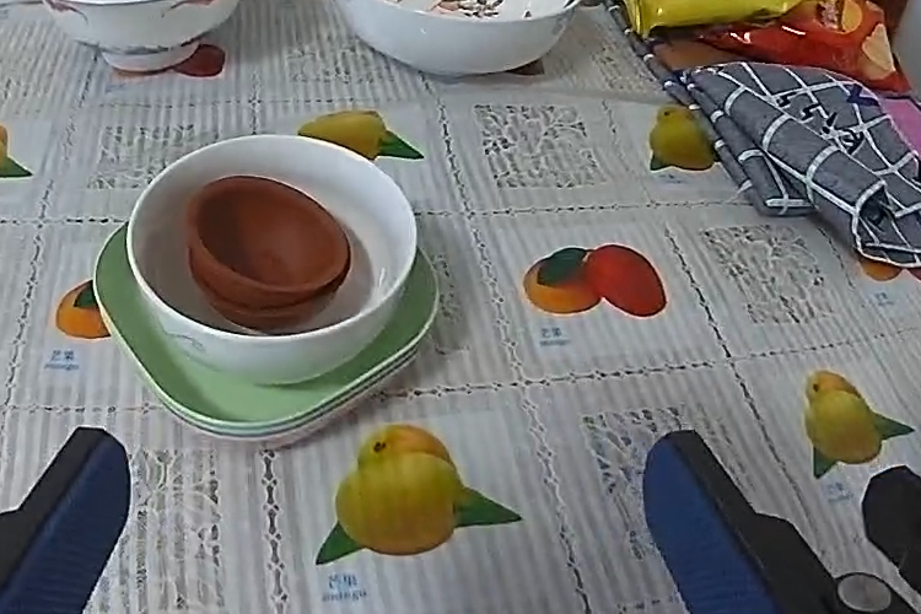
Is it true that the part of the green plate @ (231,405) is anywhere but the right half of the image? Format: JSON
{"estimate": "yes"}

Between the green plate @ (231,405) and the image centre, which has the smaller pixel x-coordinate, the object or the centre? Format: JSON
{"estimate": "the object"}

